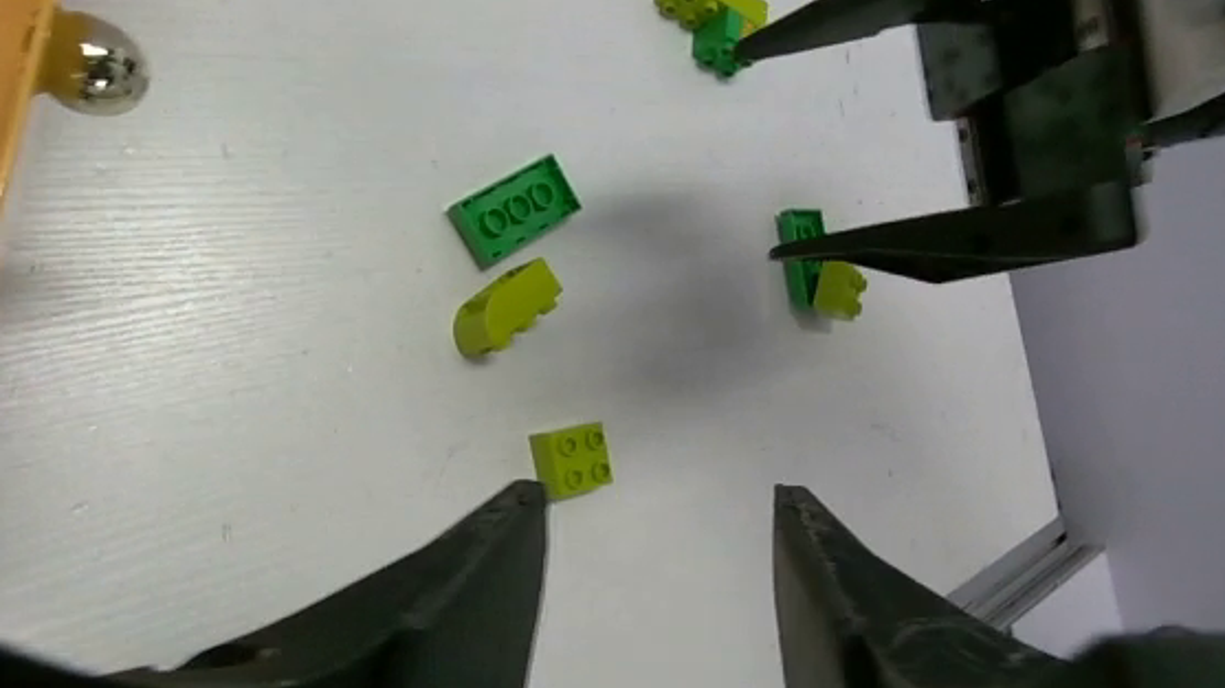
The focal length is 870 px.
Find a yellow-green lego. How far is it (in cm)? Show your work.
Location: (524, 293)
Opposite edges: (458, 346), (551, 272)
Size in the image = √((551 − 458)² + (346 − 272)²) = 119 px
True size ≈ 5.5 cm
Depth = focal length × true size ÷ size in the image = 870 × 5.5 ÷ 119 = 40.2 cm
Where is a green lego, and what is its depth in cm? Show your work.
Location: (524, 205)
Opposite edges: (499, 183), (531, 238)
Size in the image = √((531 − 499)² + (238 − 183)²) = 64 px
True size ≈ 3.0 cm
Depth = focal length × true size ÷ size in the image = 870 × 3.0 ÷ 64 = 40.8 cm
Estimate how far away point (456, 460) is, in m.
0.400
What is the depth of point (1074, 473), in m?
0.820
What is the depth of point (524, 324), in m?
0.400
